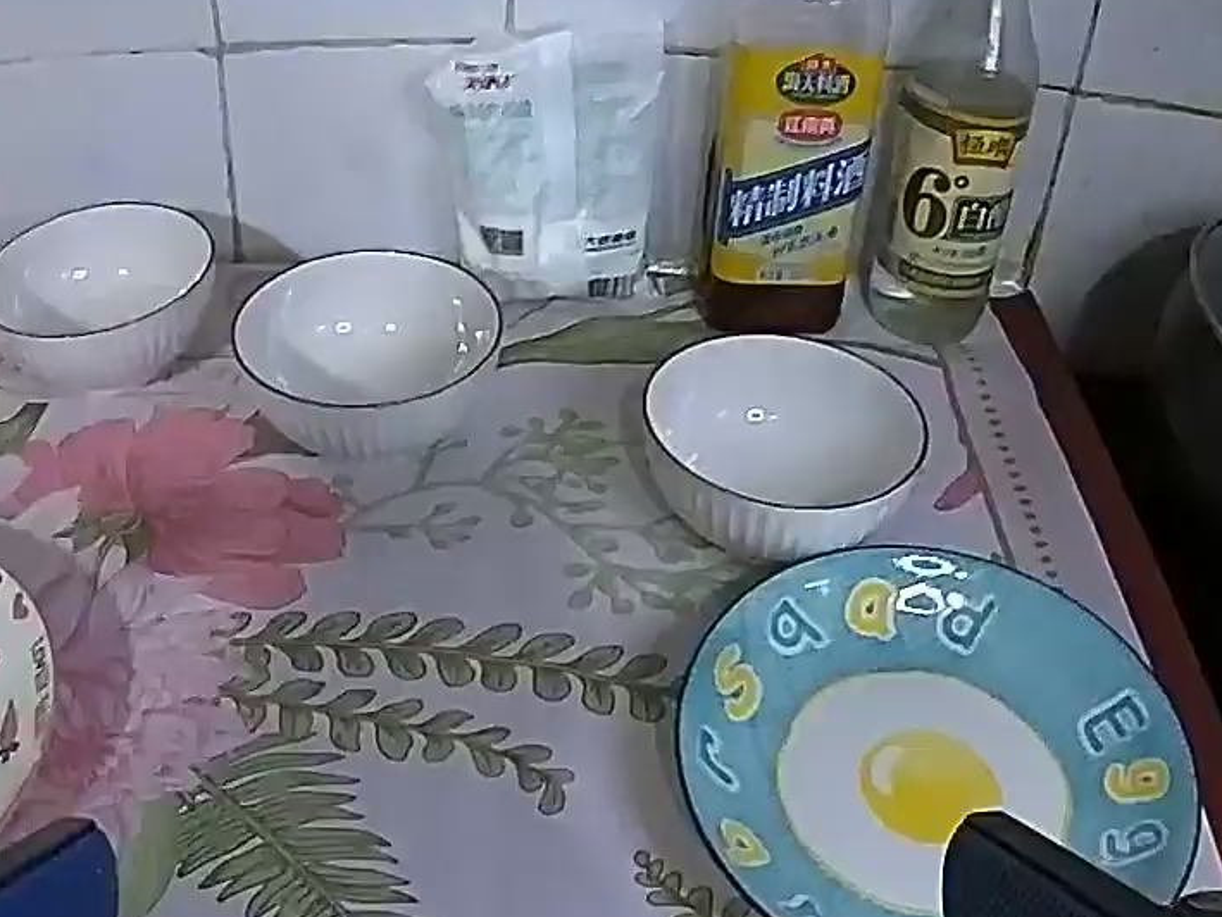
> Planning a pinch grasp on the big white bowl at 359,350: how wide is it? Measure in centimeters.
11.7
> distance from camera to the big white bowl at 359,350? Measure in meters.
0.602
